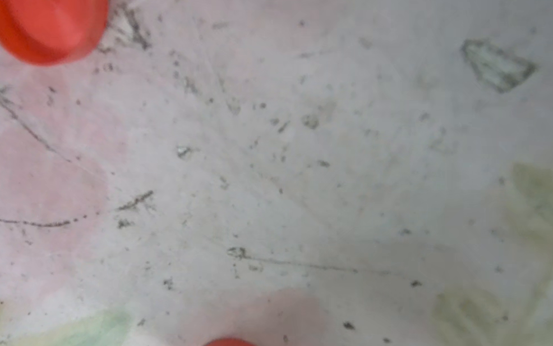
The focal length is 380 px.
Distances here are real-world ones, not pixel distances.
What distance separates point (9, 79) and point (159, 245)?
0.176ft

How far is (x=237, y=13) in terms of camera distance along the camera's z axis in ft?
0.275

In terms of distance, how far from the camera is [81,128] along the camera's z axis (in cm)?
9.0

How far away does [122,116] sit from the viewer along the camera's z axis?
89 millimetres

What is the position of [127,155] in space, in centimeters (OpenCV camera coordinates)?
(-3.8, -0.4, 9.1)

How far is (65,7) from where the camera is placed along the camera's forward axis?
0.081 m

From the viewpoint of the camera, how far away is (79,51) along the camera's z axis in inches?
3.21

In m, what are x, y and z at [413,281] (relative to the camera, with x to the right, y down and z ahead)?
(0.034, 0.026, 0.099)

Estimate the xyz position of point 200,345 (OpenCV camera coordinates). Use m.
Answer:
(-0.023, 0.047, 0.105)

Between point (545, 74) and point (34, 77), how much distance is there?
0.369 feet

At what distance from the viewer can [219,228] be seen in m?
0.096

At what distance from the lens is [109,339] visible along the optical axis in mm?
105

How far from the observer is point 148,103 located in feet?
0.289

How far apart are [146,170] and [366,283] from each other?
0.062m

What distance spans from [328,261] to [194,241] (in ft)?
0.116

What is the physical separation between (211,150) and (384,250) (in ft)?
0.159

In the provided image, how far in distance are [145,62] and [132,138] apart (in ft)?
0.056

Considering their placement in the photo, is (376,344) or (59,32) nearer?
(59,32)

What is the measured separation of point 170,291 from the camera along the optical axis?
0.101 metres
